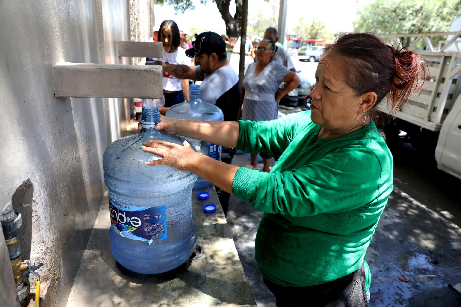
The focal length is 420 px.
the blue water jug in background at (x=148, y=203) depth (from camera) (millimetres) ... 1426
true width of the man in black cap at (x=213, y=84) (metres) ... 0.46
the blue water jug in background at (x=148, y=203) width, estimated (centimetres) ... 27
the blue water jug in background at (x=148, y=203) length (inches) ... 22
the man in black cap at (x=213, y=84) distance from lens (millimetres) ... 2364
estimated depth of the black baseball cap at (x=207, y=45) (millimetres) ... 2335
